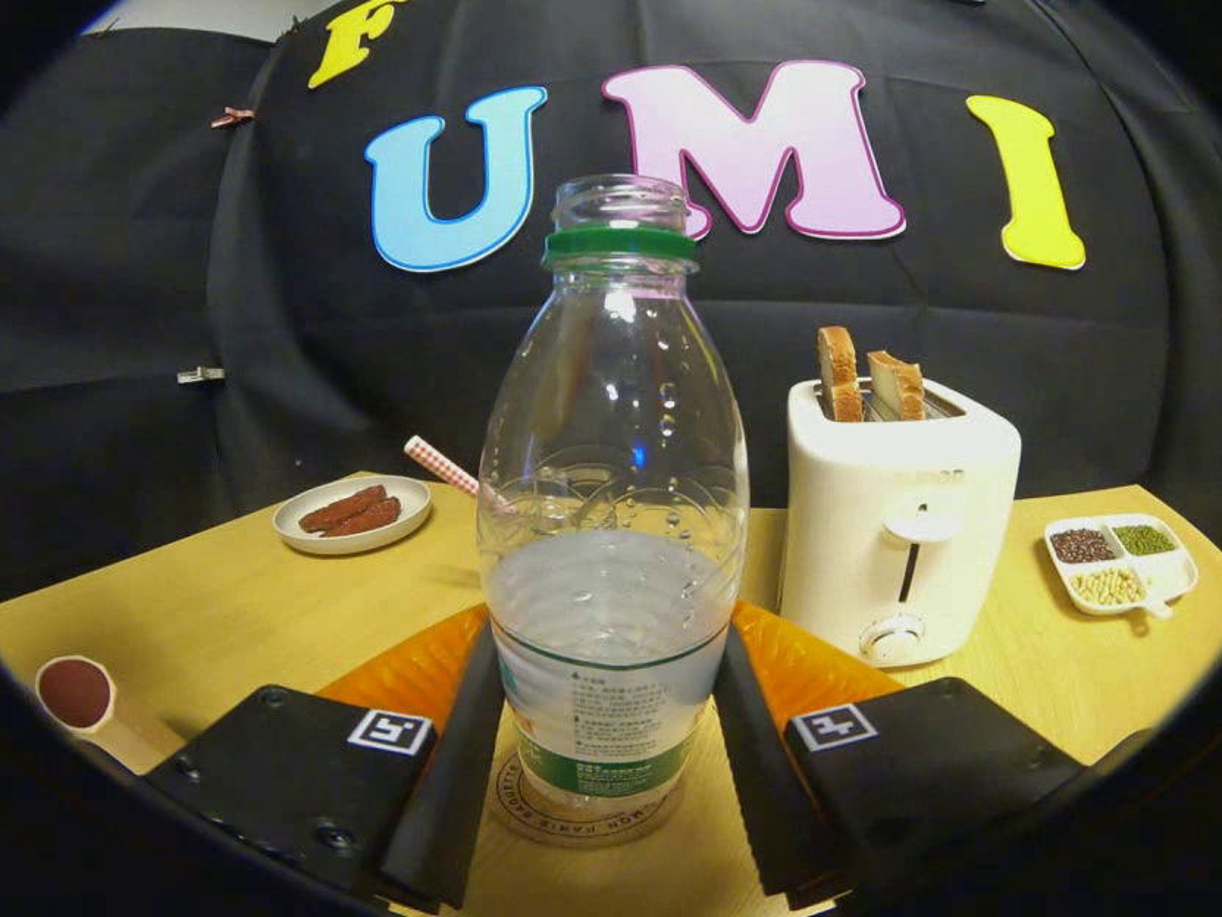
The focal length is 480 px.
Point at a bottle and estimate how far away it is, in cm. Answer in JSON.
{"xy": [616, 463], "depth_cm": 9.2}
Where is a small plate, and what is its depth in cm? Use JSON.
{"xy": [406, 488], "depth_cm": 55.2}
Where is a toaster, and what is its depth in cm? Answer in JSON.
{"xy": [902, 485], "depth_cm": 18.3}
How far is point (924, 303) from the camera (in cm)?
44.5
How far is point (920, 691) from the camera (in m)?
0.067
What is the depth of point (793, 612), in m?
0.227
